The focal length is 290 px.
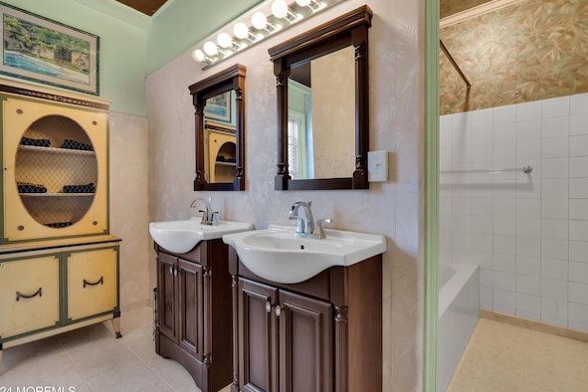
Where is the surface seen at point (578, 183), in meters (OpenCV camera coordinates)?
(2.04, -0.09, 2.09)

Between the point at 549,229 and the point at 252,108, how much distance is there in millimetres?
2375

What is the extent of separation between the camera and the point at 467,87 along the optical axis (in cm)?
257

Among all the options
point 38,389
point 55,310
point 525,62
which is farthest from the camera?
point 525,62

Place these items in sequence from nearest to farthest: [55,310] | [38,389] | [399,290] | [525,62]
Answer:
[399,290], [38,389], [55,310], [525,62]

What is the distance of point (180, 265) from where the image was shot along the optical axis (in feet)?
5.74

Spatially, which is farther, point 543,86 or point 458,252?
point 458,252

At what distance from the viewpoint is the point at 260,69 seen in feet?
5.91

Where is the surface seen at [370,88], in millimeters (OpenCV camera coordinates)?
(343, -482, 1310)

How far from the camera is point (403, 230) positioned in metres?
1.21

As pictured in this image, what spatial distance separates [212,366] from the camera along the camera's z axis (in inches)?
61.9

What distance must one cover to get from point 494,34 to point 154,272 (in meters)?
3.63

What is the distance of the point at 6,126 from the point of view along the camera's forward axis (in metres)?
1.83

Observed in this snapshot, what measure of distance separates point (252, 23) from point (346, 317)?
167 centimetres

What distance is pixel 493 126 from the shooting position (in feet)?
8.00

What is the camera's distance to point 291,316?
3.77 ft

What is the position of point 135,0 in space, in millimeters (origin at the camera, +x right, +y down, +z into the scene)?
(-1339, -1654, 2490)

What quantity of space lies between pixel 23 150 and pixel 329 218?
224 cm

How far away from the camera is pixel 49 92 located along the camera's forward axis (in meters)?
1.99

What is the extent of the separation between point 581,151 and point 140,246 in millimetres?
3646

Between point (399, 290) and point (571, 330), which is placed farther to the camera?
point (571, 330)

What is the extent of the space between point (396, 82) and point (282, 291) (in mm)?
987

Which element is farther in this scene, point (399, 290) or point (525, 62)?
point (525, 62)
